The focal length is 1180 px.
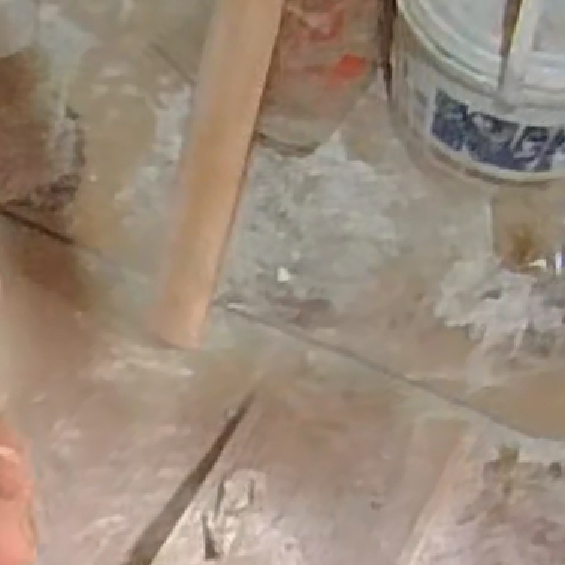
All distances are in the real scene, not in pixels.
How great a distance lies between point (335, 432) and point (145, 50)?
0.33 meters

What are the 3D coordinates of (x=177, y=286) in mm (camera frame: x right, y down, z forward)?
(-62, 2, 702)

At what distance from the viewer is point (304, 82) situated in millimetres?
825

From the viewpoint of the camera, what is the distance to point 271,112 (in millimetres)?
815

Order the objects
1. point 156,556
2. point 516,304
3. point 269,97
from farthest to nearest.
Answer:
point 269,97
point 516,304
point 156,556

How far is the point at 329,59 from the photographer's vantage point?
83.1 cm

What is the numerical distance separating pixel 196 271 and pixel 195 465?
0.374ft

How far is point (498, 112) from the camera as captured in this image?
70.6cm

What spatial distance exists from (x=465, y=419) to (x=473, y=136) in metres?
0.17

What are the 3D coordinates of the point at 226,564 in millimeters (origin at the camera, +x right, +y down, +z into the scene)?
(-31, 157, 664)

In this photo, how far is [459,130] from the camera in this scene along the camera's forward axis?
2.403ft

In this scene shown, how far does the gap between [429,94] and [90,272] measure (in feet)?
0.81

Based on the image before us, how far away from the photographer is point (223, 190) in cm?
67.3

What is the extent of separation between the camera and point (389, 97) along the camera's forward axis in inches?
32.66

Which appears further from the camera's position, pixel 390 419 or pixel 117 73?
pixel 117 73

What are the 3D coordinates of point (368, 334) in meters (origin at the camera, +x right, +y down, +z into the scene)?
(0.054, 0.032, 0.729)

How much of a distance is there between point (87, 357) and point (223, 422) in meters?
0.10

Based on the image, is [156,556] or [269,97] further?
[269,97]

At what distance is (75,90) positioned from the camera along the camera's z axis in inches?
32.76

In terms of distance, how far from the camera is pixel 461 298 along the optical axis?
29.29 inches

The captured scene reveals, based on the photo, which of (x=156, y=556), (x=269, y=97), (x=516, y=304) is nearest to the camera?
(x=156, y=556)

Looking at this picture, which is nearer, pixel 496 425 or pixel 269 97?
pixel 496 425

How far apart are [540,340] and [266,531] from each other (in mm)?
205
